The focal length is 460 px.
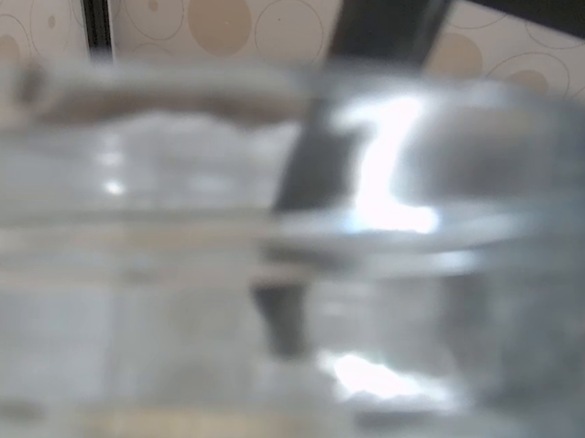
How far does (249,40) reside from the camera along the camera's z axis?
75.0cm

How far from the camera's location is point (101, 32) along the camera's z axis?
29.67 inches

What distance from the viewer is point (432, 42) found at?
6.5 centimetres

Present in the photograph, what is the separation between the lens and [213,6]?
2.372 feet

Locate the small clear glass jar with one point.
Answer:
(185, 290)

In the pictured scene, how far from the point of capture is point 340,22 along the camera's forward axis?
0.217 feet

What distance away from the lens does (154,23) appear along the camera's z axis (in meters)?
0.752

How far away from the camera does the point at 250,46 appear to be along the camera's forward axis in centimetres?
75.7
